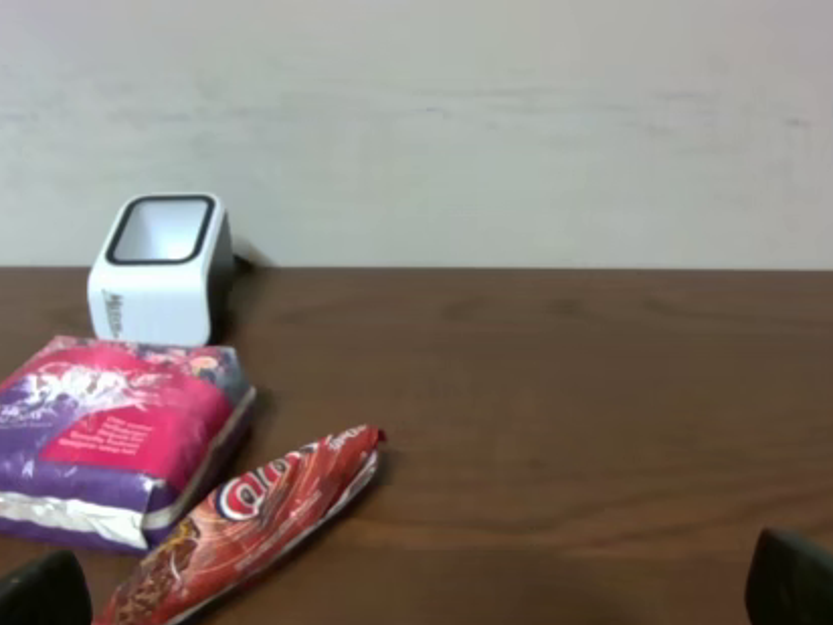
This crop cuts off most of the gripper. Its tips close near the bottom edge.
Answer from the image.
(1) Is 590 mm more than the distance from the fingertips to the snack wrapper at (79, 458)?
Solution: Yes
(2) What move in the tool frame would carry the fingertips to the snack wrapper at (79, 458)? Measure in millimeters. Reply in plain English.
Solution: The gripper should go 149 mm left, 92 mm down and 179 mm forward.
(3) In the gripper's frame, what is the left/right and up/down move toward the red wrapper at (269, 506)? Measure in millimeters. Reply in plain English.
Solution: The sideways and vertical offset from the gripper's axis to the red wrapper at (269, 506) is 63 mm left and 115 mm down.
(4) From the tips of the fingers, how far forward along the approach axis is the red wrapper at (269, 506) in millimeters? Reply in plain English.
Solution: Around 175 mm forward.
